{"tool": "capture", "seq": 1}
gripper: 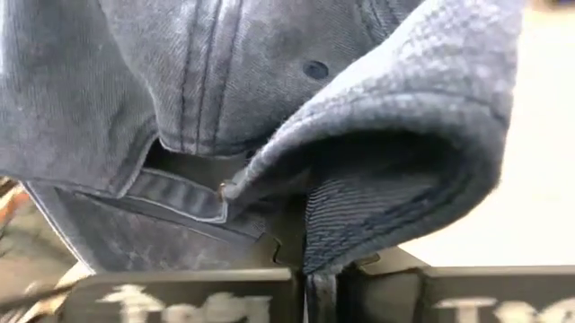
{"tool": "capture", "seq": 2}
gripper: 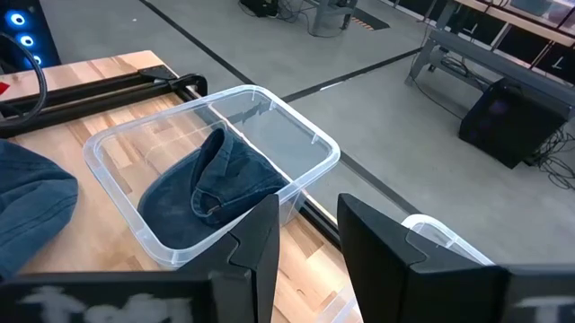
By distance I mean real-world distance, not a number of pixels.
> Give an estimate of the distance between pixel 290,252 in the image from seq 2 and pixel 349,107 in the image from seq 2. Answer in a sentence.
That's roughly 212.4 centimeters.
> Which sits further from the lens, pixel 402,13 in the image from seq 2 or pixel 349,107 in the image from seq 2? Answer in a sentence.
Pixel 402,13 in the image from seq 2 is further away.
